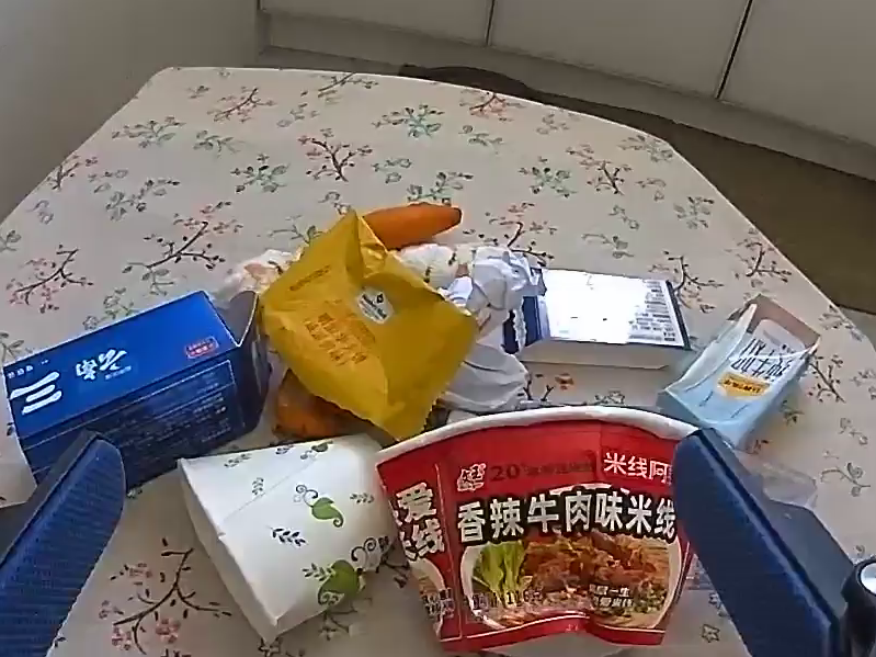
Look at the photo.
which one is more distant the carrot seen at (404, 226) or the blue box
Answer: The carrot
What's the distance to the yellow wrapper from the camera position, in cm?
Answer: 30.6 cm
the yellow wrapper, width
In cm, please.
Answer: 7.0 cm
